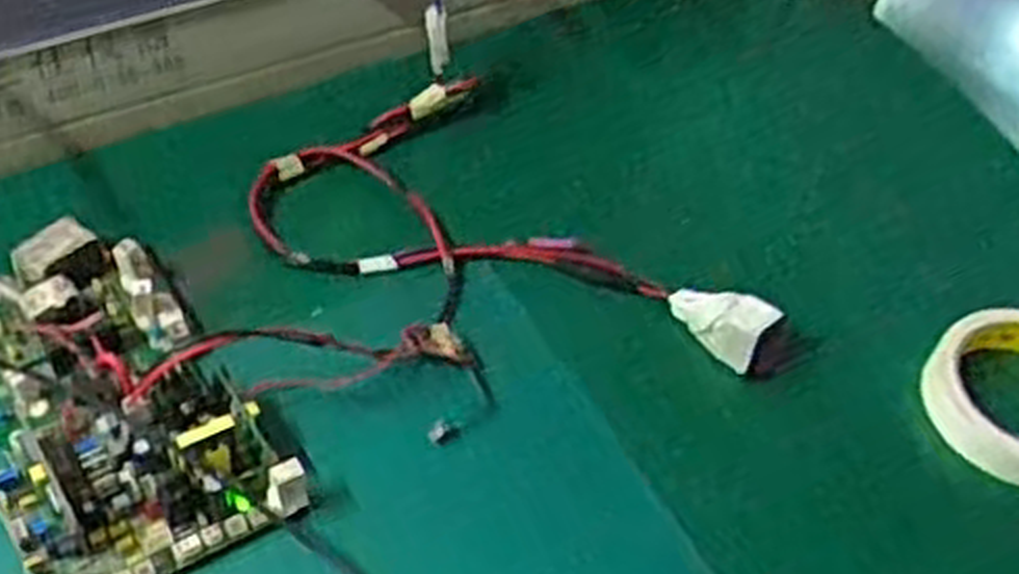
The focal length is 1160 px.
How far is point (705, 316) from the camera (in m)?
0.593
